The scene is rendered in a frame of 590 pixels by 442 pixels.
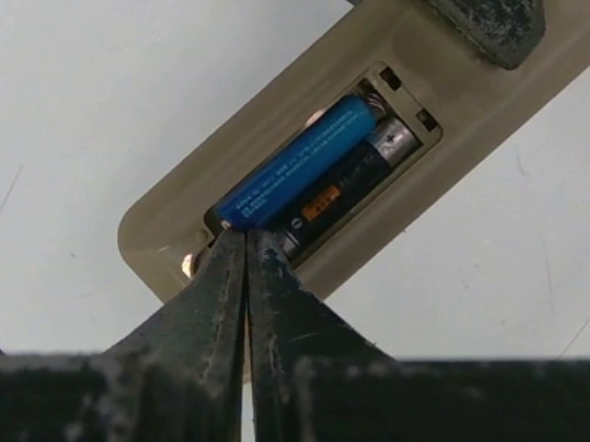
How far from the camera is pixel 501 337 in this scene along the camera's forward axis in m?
0.314

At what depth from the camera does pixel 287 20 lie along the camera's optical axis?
338mm

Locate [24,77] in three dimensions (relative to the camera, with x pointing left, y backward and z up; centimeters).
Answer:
(14.9, -34.2, 7.9)

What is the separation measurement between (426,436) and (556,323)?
305 millimetres

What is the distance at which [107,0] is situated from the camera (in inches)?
13.59

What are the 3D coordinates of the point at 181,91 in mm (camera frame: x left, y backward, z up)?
(60, -336, 69)

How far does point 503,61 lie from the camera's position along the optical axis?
14.3 centimetres

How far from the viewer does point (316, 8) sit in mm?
338

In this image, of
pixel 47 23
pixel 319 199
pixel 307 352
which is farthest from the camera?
pixel 47 23

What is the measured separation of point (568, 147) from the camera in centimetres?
32.3

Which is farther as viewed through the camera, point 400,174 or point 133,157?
point 133,157

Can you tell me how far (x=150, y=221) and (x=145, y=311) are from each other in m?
0.179

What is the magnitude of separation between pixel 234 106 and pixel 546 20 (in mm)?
206

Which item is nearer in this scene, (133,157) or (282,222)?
(282,222)

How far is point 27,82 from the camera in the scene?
34.2 cm

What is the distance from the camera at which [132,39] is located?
342mm

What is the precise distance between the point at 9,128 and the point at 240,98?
127 mm

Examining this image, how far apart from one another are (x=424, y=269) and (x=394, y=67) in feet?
0.603

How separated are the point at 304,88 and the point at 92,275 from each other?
0.214 m

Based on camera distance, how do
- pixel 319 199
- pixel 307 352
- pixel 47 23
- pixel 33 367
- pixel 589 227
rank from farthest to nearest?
pixel 47 23
pixel 589 227
pixel 319 199
pixel 307 352
pixel 33 367

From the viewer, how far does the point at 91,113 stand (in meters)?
0.338

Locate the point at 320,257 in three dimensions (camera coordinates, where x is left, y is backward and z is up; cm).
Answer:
(-0.6, -15.2, -0.8)

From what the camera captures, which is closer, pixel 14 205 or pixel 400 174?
pixel 400 174
